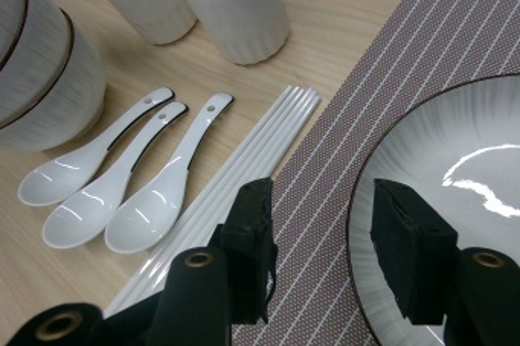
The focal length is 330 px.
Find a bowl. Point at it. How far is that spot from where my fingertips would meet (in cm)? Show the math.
Where the fingertips would meet: at (319, 201), depth ≈ 11.2 cm
Bowl: at (64, 115), depth ≈ 23.1 cm
Forward = object depth - fingertip depth = 23.1 - 11.2 = 11.9 cm
Right of the fingertips ≈ -16.9 cm
Down from the fingertips ≈ -5.4 cm
Distance = √(forward² + right² + down²) = √(11.9² + (-16.9)² + (-5.4)²) = 21.4 cm
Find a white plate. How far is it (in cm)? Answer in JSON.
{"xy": [502, 150], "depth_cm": 19.0}
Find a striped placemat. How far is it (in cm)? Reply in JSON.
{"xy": [450, 41], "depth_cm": 23.3}
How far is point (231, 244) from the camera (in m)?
0.07
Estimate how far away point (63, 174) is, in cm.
24.9
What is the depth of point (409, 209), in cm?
8.0
